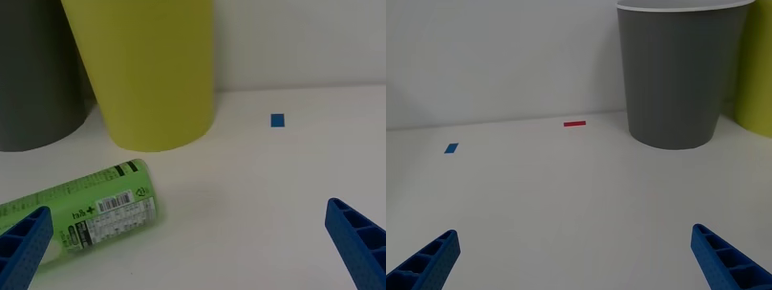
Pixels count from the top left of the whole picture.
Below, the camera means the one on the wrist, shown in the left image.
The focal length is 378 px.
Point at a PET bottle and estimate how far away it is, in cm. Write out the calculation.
Location: (77, 216)
Edge pixels: (46, 189), (68, 253)
Size in pixels = √((68 − 46)² + (253 − 189)²) = 68 px
Real size ≈ 6.1 cm
Depth = focal length × real size / size in pixels = 378 × 6.1 / 68 = 33.9 cm
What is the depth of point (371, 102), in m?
0.55
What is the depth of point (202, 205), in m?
0.40
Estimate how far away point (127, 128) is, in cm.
48.8
